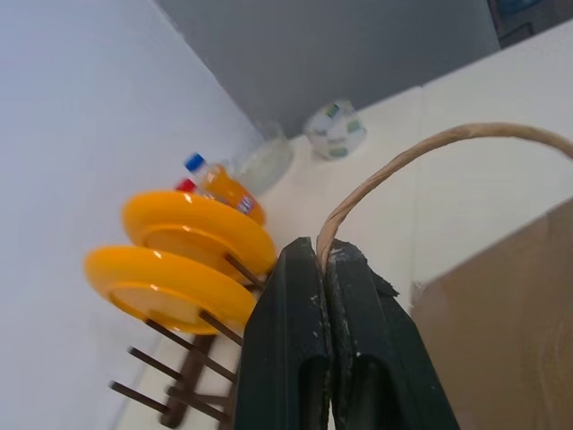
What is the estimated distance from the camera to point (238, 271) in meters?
0.432

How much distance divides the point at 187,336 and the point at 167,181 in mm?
287

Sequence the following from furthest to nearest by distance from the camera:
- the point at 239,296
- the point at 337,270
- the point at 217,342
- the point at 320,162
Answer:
the point at 320,162, the point at 217,342, the point at 239,296, the point at 337,270

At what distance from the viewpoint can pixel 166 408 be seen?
397mm

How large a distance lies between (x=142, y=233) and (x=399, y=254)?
0.283 m

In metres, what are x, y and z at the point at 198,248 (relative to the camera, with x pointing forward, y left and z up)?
(0.383, 0.097, -0.034)

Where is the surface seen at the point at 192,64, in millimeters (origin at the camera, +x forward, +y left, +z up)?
(747, 204, 324)

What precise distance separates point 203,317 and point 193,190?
0.192 metres

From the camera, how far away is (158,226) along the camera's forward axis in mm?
372

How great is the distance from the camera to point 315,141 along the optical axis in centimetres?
58.4

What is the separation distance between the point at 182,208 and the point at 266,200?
0.990ft

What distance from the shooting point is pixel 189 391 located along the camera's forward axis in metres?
0.410

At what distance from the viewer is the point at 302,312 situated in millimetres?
65

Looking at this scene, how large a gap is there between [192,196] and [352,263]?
0.955 ft

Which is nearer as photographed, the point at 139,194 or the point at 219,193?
the point at 139,194

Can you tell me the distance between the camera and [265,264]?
1.374 feet

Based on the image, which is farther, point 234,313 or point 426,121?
point 426,121

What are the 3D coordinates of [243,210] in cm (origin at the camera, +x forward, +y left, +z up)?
(55.1, 7.0, 1.0)

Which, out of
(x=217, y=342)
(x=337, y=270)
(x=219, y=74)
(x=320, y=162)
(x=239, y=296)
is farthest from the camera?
(x=219, y=74)

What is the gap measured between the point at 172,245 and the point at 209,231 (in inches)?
2.43

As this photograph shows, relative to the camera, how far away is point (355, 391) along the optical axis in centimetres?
6.1

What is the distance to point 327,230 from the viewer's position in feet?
0.350

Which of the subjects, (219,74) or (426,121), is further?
(219,74)
